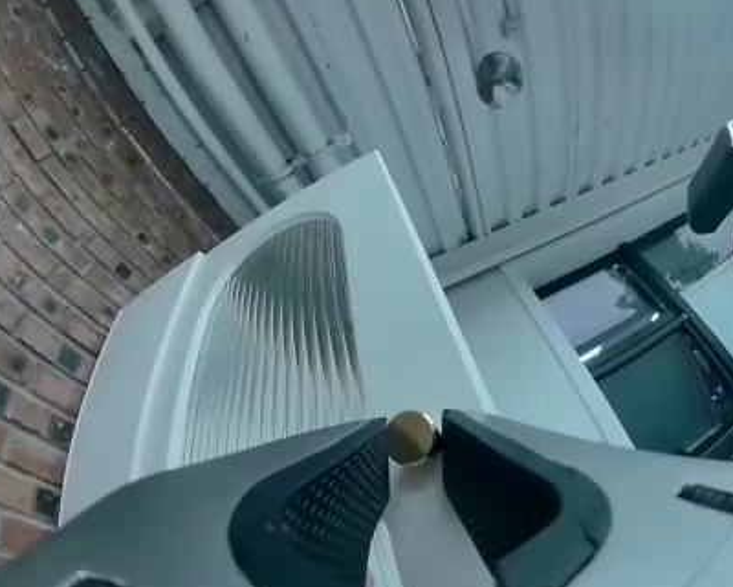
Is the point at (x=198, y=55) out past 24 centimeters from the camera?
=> Yes
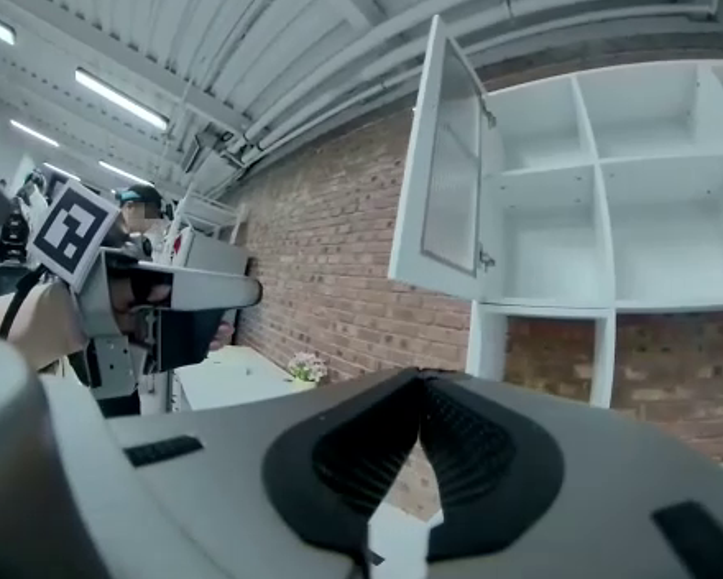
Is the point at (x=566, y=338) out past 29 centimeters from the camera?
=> Yes
